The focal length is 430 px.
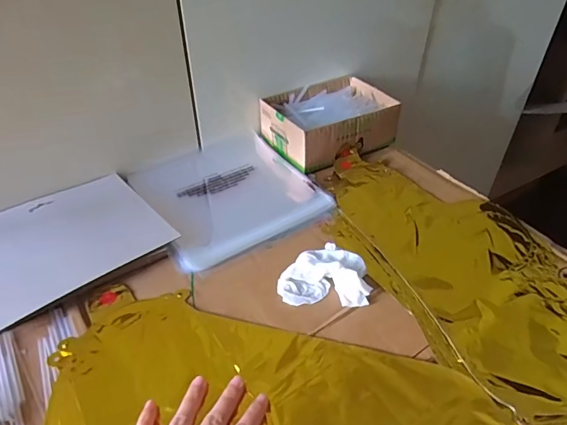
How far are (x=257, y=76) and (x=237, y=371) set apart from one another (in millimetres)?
570

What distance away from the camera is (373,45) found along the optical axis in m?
0.807

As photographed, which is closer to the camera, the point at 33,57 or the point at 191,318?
the point at 191,318

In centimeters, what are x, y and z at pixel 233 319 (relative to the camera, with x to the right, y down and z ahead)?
(-5.0, 10.8, 44.0)

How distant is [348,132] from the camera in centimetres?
62.8

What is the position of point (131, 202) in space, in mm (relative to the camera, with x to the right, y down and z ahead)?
(-188, -12, 554)

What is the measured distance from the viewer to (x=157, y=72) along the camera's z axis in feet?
2.693

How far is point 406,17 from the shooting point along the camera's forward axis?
2.520ft

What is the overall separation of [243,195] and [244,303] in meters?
0.313

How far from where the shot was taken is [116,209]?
54.5 cm

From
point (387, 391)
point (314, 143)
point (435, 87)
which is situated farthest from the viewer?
point (435, 87)

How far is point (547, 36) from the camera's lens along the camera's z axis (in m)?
1.075

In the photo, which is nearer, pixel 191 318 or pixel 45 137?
pixel 191 318

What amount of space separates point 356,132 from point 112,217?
1.157 feet

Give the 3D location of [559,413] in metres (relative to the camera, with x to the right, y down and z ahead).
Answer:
(0.241, 0.177, 0.360)

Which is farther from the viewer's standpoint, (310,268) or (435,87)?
(435,87)

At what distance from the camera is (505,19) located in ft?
3.753

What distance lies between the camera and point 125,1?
783 mm

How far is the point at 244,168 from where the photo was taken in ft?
2.078

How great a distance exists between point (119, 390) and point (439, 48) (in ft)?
4.495

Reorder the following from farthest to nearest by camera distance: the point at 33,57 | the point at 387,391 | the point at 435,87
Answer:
the point at 435,87 > the point at 33,57 > the point at 387,391

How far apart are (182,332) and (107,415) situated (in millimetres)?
91

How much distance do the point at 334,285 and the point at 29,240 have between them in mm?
347
